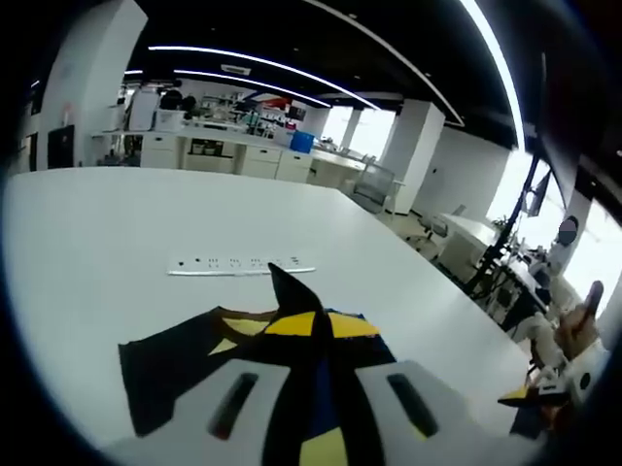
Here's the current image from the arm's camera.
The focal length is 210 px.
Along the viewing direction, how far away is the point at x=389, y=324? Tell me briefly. Estimated at 337 mm.
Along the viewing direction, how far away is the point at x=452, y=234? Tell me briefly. Estimated at 2400 mm.
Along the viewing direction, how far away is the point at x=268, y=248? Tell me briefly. Estimated at 442 mm.
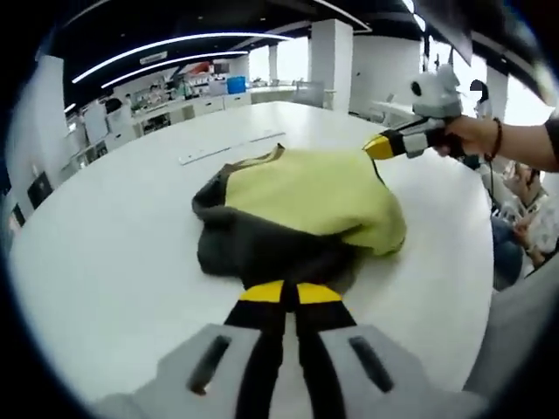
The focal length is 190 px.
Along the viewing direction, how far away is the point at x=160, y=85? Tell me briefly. Estimated at 3903 mm.
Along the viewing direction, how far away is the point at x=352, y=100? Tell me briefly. Estimated at 4462 mm.
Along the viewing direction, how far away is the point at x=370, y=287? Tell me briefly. Estimated at 152 mm.
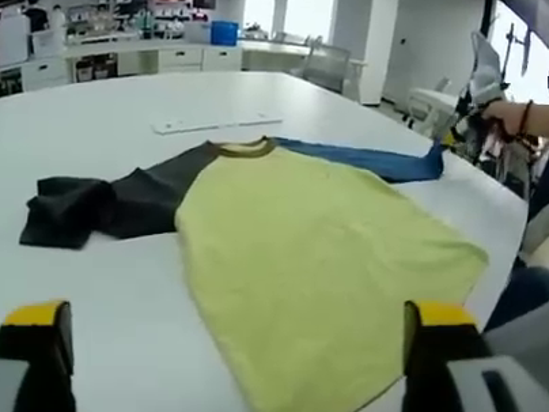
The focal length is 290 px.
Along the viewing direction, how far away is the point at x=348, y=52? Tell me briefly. Estimated at 2598 mm.
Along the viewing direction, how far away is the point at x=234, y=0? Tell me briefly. Estimated at 5657 mm.
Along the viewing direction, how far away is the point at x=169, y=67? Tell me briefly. Estimated at 2093 mm.
